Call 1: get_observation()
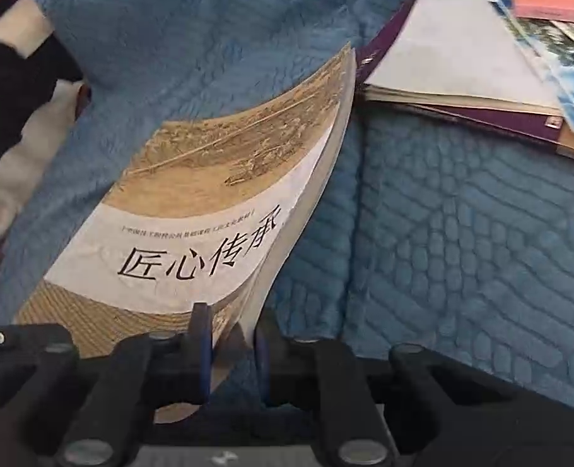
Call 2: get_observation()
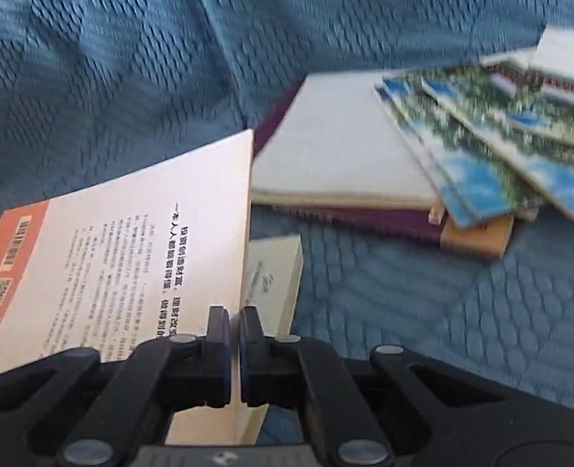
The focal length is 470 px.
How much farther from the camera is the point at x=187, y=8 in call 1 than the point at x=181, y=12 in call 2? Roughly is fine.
0.08 m
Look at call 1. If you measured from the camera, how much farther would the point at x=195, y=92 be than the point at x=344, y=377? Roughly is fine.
approximately 0.34 m
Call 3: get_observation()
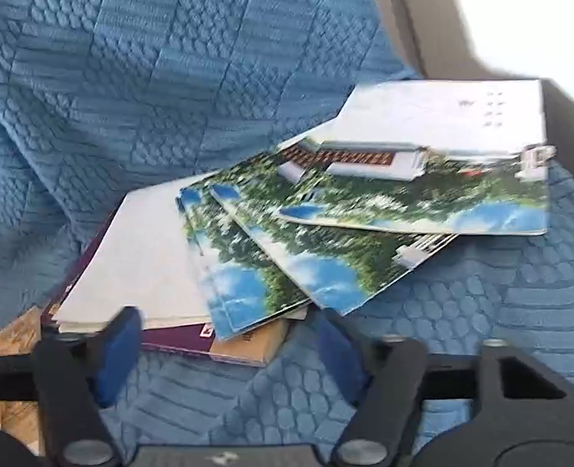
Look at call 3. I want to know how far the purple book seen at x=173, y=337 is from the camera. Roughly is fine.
approximately 0.26 m
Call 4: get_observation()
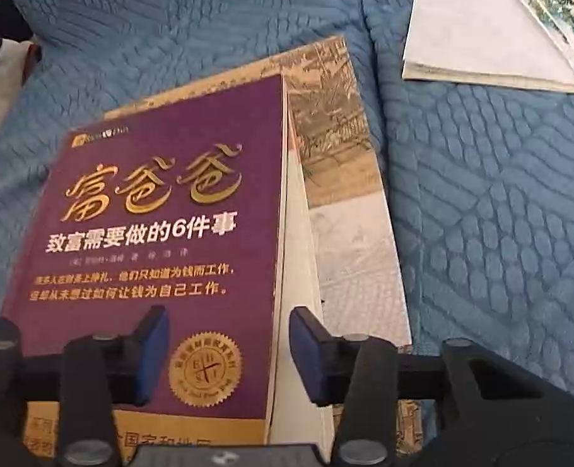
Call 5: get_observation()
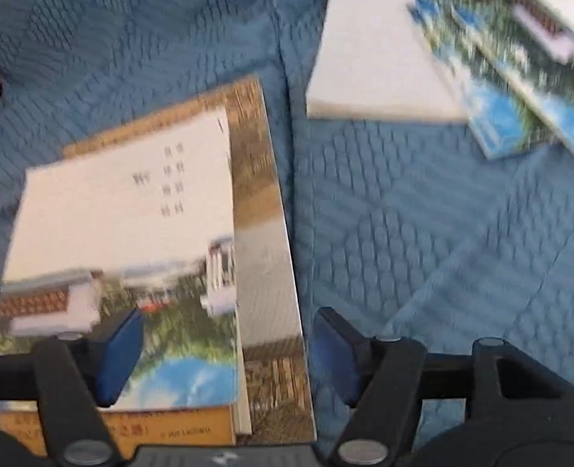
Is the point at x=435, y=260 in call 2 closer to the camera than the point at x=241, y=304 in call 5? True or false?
true
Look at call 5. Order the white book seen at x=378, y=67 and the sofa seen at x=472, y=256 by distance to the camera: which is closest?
the sofa
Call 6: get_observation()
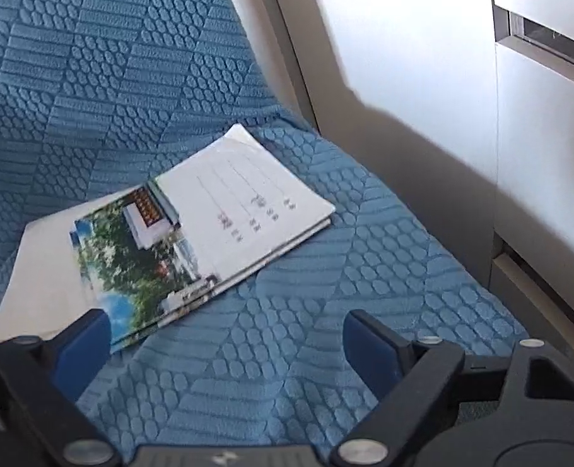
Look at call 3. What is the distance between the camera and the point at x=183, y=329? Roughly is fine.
approximately 0.26 m
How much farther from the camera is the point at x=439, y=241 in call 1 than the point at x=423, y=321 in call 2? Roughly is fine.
0.04 m
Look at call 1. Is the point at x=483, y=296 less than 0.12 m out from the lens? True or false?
false
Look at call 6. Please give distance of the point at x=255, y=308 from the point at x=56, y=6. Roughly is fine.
approximately 0.30 m
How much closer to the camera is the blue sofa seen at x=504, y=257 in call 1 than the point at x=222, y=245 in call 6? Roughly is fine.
0.12 m
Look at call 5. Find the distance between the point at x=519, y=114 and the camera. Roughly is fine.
approximately 0.28 m
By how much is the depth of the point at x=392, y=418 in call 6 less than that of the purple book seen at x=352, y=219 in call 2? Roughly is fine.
0.18 m
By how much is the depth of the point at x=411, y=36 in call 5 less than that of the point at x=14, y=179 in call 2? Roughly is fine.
0.10 m
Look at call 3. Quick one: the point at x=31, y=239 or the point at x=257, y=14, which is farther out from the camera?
the point at x=31, y=239
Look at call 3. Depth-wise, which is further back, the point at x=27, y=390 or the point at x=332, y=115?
the point at x=332, y=115
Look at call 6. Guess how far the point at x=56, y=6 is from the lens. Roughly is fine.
approximately 0.33 m
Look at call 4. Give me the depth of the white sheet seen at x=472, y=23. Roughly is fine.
approximately 0.26 m
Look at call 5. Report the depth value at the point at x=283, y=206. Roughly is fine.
approximately 0.31 m
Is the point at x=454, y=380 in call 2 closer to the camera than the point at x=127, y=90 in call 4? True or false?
true
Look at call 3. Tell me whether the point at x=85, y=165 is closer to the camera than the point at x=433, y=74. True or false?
true
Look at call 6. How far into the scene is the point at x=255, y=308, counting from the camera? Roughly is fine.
approximately 0.29 m
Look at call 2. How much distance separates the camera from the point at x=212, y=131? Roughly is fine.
approximately 0.38 m
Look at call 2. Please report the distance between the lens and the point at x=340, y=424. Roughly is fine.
approximately 0.07 m
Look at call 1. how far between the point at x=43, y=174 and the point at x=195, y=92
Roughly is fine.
approximately 0.20 m
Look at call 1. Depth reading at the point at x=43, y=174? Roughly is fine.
approximately 0.47 m
